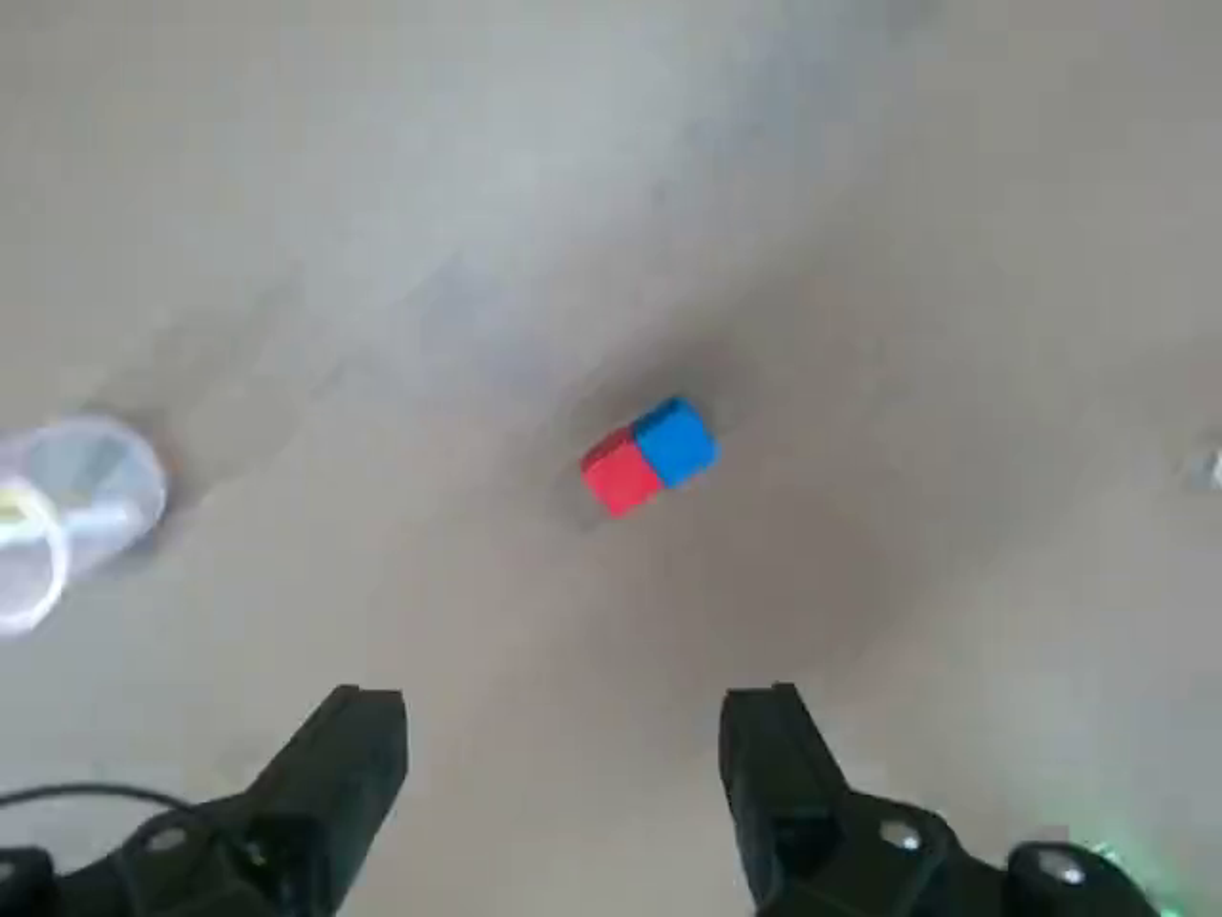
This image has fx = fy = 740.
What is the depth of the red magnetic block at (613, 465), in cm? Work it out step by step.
True size ~ 4.1 cm
Opposite edges: (600, 443), (637, 503)
Apparent size = sqrt((637 - 600)**2 + (503 - 443)**2) = 70 px
Distance = focal length * true size / apparent size = 740 * 4.1 / 70 = 43.3 cm
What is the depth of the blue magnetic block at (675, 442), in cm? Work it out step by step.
True size ~ 4.2 cm
Opposite edges: (655, 410), (695, 473)
Apparent size = sqrt((695 - 655)**2 + (473 - 410)**2) = 75 px
Distance = focal length * true size / apparent size = 740 * 4.2 / 75 = 41.4 cm
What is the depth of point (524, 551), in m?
0.465
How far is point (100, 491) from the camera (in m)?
0.398
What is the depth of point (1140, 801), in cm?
54.7
